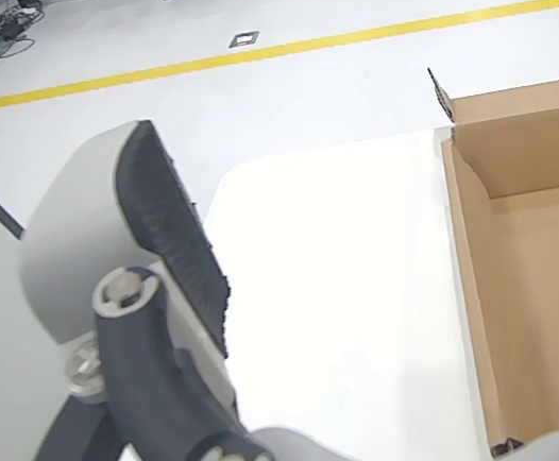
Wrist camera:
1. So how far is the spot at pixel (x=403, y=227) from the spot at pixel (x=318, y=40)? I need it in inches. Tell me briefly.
Just about 76.1 in.
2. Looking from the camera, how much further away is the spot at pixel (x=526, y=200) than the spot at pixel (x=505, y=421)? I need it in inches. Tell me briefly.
Close to 5.9 in.
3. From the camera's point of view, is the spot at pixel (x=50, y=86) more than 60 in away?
yes
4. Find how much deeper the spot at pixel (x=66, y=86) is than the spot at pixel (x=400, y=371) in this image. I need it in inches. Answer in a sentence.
The spot at pixel (x=66, y=86) sits 90.3 in further back.
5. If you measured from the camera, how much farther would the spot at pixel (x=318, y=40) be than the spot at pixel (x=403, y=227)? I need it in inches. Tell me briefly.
About 68.9 in.
